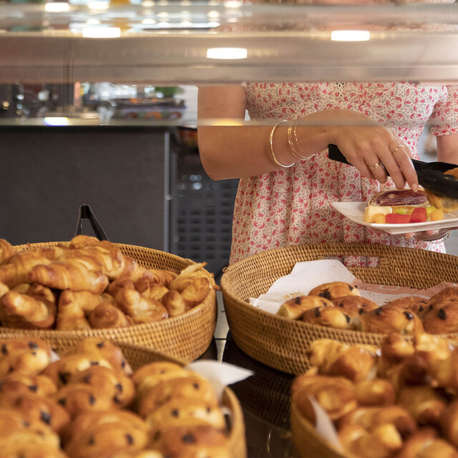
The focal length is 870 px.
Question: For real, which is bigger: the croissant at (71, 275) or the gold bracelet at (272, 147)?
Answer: The croissant.

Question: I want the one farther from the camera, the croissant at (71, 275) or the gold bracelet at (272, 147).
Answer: The gold bracelet.

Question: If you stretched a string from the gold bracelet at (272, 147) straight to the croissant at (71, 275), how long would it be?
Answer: Approx. 1.6 feet.

